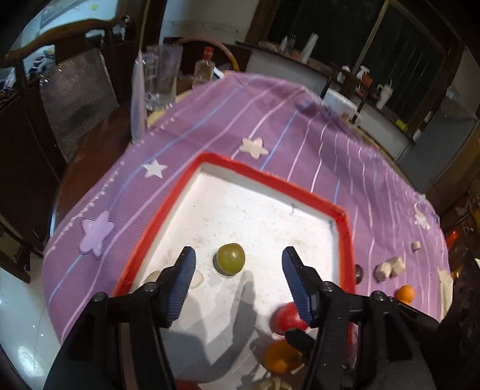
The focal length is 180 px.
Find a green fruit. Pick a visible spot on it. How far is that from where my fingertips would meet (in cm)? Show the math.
Where the fingertips would meet: pixel (238, 250), depth ≈ 13.1 cm
Green fruit: pixel (230, 259), depth ≈ 15.2 cm
Forward = object depth − fingertip depth = 15.2 − 13.1 = 2.1 cm
Right of the fingertips ≈ -0.7 cm
Down from the fingertips ≈ 1.3 cm
Straight-line distance = √(forward² + right² + down²) = √(2.1² + (-0.7)² + 1.3²) = 2.6 cm
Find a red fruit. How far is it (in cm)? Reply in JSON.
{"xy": [288, 318], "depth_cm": 12.4}
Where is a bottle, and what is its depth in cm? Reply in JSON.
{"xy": [204, 70], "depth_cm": 41.7}
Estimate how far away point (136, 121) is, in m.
0.233
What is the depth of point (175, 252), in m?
0.159
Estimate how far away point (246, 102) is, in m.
0.318
